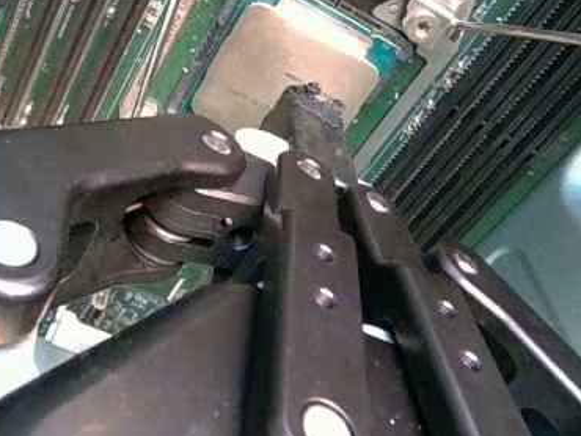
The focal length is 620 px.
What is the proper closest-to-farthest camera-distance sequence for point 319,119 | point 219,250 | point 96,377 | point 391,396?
point 96,377 → point 391,396 → point 219,250 → point 319,119

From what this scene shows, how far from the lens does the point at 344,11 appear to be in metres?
0.164

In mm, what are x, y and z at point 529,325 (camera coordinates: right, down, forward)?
(42, 19, 114)

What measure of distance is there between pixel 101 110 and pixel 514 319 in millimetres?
129

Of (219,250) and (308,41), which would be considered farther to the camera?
(308,41)

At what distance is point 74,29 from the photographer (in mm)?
165

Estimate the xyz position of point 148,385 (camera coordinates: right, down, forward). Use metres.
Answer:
(-0.015, 0.017, 0.066)

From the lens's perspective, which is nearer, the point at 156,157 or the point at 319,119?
the point at 156,157

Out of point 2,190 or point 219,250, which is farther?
point 219,250

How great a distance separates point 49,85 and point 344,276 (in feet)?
0.404

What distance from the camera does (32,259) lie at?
0.222ft

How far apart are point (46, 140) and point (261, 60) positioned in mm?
91

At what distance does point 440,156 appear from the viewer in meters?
0.195

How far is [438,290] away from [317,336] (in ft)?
0.111

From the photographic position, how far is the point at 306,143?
0.136 m

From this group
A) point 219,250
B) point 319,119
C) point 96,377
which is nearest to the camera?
point 96,377

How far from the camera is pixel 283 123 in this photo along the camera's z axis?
5.83 inches

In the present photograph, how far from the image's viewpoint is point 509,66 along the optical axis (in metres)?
0.180

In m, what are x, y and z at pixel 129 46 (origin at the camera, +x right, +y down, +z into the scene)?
(-0.045, -0.048, 0.170)

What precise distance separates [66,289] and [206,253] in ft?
0.085

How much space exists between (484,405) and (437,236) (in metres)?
0.137

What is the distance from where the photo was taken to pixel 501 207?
0.211 m

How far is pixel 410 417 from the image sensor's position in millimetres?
83
